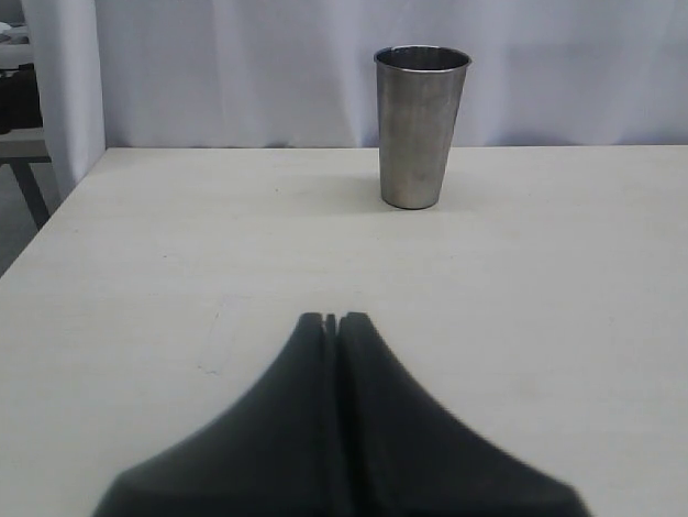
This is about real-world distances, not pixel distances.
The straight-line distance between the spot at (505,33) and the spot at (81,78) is 47.2 centimeters.
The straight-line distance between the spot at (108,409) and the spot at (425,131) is 34.1 centimeters.
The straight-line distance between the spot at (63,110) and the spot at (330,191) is 30.5 centimeters.
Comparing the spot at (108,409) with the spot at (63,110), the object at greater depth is the spot at (63,110).
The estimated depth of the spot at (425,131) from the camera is 49.4 centimeters.
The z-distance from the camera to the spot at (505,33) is 61.2 centimeters.
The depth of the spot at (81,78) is 58.1 centimeters.
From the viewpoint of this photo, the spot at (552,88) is 65.2 centimeters away.
